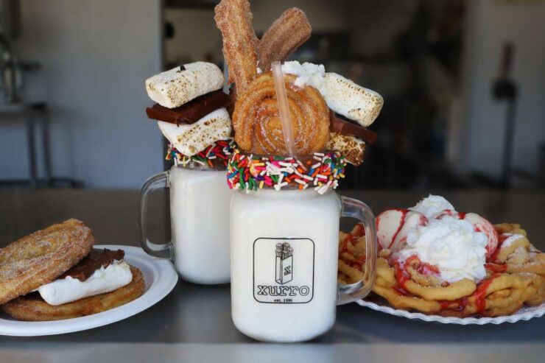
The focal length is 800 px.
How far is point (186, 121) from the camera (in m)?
0.64
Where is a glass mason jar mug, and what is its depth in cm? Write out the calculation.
Position in the image: (292, 261)
Opposite edges: (272, 341), (310, 188)
Size in pixels = sqrt((310 - 272)^2 + (341 - 188)^2) = 158 px
Real size ≈ 11.8 cm
Distance from the camera = focal length * real size / size in pixels = 800 * 11.8 / 158 = 59.7 cm
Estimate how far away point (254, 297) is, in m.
0.60
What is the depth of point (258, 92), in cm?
60.7
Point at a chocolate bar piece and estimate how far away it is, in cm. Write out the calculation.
Position in the image: (189, 109)
Opposite edges: (149, 118), (229, 99)
Size in pixels = sqrt((229 - 149)^2 + (118 - 99)^2) = 82 px
Real size ≈ 6.5 cm
Distance from the camera = focal length * real size / size in pixels = 800 * 6.5 / 82 = 63.4 cm
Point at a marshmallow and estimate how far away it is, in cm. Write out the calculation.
Position in the image: (184, 84)
Opposite edges: (147, 93), (222, 73)
Size in pixels = sqrt((222 - 147)^2 + (93 - 73)^2) = 78 px
Real size ≈ 6.2 cm
Distance from the camera = focal length * real size / size in pixels = 800 * 6.2 / 78 = 63.6 cm
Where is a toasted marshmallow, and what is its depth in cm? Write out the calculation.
Position in the image: (87, 286)
Opposite edges: (42, 297), (131, 272)
Size in pixels = sqrt((131 - 42)^2 + (297 - 272)^2) = 92 px
Real size ≈ 7.4 cm
Distance from the camera = focal length * real size / size in pixels = 800 * 7.4 / 92 = 64.3 cm
